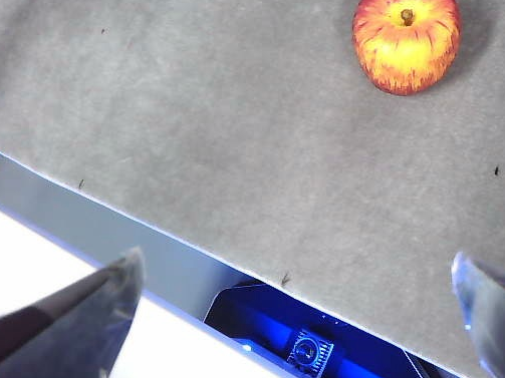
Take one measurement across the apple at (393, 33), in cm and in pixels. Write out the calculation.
Physical size ≈ 6.5 cm
Edge pixels: (353, 33), (459, 33)
Size in the image = 459 - 353 = 106 px
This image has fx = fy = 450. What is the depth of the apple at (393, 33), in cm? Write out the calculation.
Distance from the camera = focal length × physical size / size in the image = 450 × 6.5 / 106 = 27.6 cm
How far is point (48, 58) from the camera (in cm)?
47.9
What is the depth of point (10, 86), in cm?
48.8
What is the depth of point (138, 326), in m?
0.358
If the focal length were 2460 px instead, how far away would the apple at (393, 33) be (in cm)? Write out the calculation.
Distance from the camera = focal length × physical size / size in the image = 2460 × 6.5 / 106 = 150.8 cm
